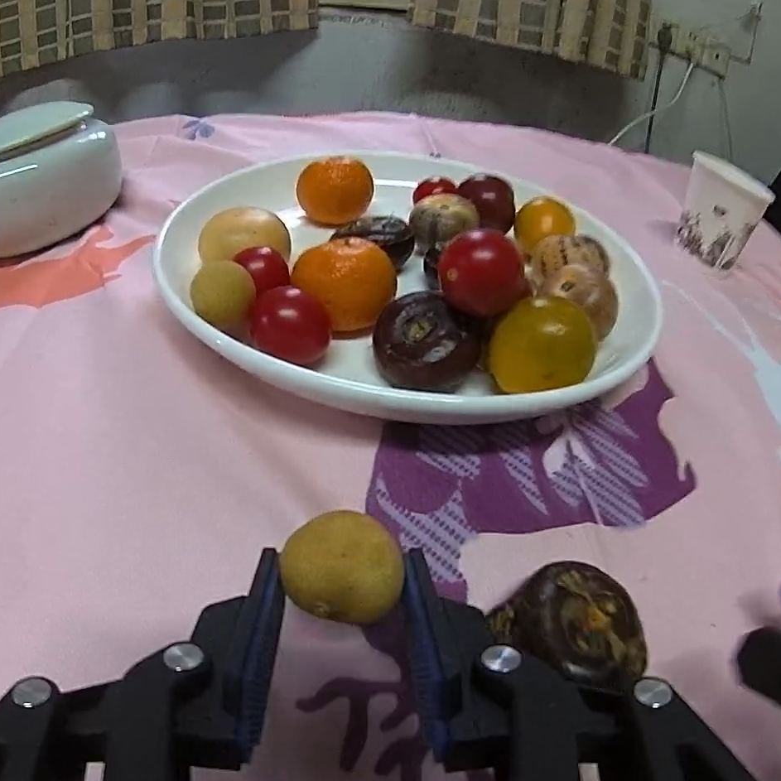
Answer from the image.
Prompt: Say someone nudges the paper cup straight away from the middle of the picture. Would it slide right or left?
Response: Right

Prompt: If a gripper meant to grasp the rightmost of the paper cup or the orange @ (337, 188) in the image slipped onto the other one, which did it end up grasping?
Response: The orange

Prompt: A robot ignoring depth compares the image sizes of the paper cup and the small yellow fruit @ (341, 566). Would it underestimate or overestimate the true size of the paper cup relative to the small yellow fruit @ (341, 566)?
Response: Underestimate

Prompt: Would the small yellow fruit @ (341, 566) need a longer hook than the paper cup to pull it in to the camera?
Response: No

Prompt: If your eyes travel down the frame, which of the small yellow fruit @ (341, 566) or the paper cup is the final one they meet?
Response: The small yellow fruit

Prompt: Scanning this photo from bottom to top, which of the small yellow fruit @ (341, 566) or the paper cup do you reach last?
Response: The paper cup

